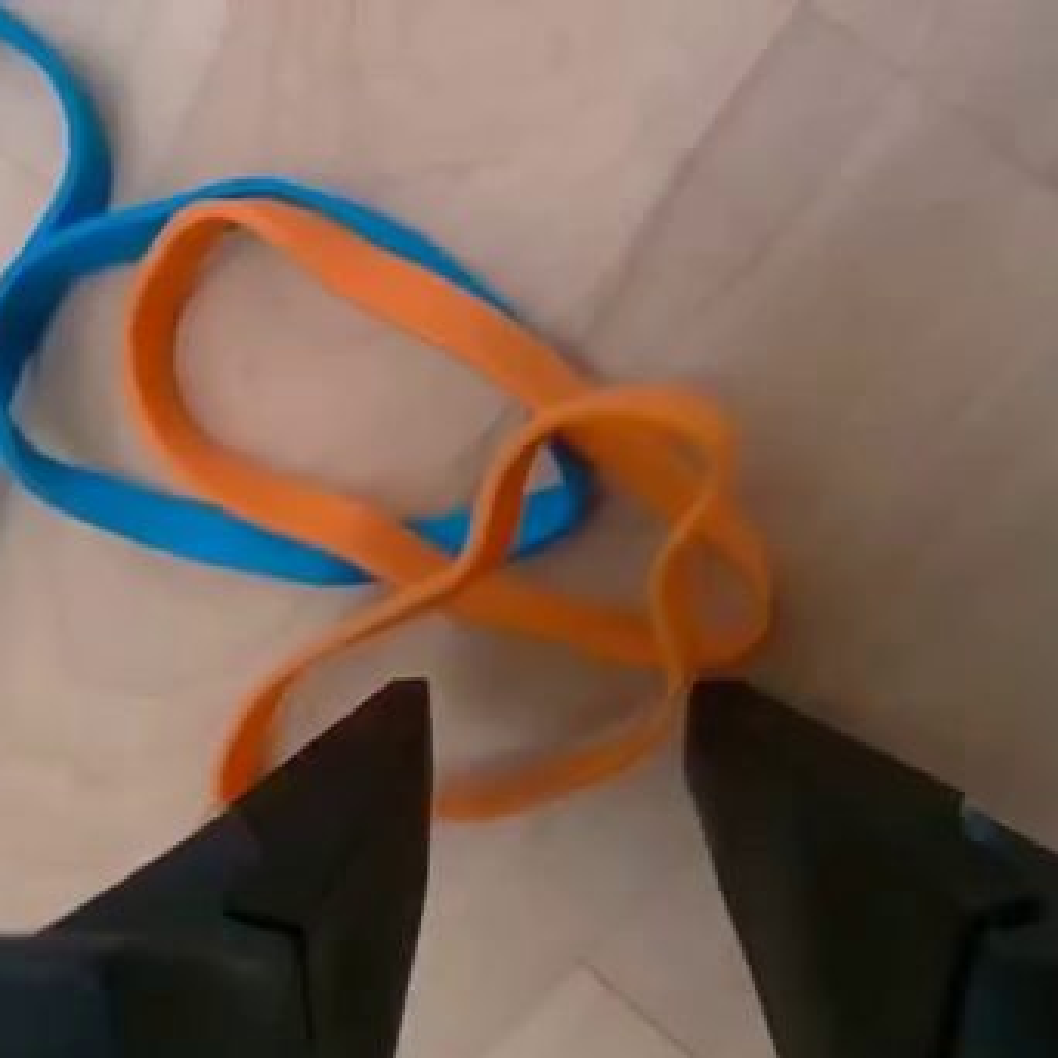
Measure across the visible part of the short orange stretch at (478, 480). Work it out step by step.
Real size ≈ 4.6 cm
Endpoints: (264, 528), (729, 425)
Size in pixels = √((729 − 264)² + (528 − 425)²) = 476 px
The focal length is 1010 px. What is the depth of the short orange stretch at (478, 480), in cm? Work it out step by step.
Depth = focal length × real size / size in pixels = 1010 × 4.6 / 476 = 9.8 cm
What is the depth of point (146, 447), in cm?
10.9
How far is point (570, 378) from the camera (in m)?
0.091
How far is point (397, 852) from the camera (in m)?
0.082
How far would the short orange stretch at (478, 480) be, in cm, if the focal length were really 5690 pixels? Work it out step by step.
Depth = focal length × real size / size in pixels = 5690 × 4.6 / 476 = 55.0 cm
